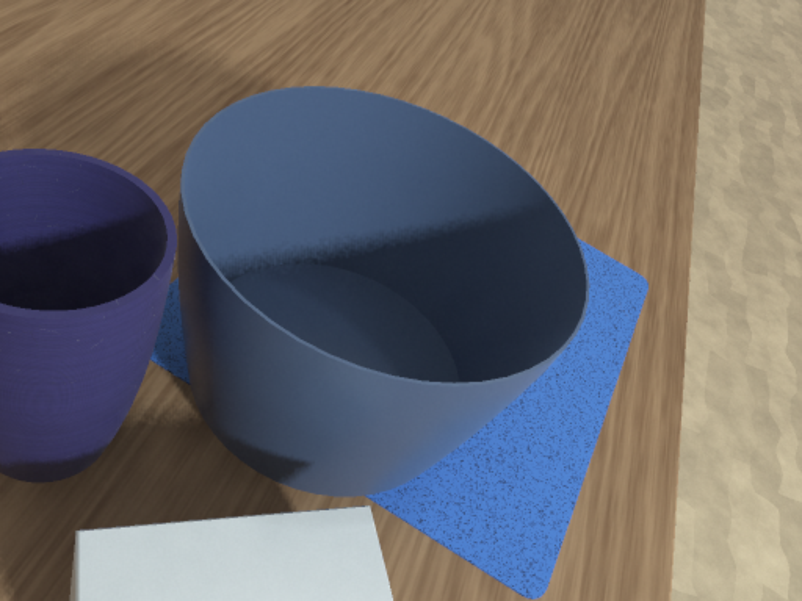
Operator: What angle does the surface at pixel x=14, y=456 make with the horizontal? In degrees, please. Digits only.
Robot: 80
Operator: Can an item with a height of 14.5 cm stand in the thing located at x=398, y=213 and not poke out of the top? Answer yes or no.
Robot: No
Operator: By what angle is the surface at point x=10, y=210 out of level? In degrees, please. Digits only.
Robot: 89
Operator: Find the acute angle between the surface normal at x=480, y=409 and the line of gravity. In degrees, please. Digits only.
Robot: 84
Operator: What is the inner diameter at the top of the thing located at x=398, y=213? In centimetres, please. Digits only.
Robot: 17.2
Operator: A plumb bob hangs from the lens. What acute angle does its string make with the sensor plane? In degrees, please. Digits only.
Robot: 43
